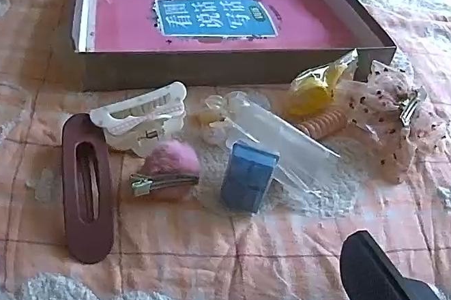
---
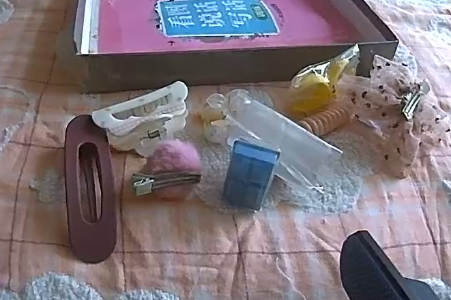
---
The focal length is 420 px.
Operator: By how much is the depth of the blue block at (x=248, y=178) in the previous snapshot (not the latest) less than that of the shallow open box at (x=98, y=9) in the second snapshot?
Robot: 19.3 cm
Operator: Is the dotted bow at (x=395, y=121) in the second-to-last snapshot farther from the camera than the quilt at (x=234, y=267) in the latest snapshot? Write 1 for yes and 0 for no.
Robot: 1
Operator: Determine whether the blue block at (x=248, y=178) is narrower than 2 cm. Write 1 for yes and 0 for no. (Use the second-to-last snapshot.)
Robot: 0
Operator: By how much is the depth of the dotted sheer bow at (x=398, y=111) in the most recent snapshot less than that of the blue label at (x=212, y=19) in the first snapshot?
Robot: 13.4 cm
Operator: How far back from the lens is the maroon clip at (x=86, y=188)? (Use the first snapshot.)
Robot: 27.7 cm
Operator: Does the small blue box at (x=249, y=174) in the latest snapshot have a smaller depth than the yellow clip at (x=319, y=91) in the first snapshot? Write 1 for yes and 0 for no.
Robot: 1
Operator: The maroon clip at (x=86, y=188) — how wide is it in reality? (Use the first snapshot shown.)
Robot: 3.2 cm
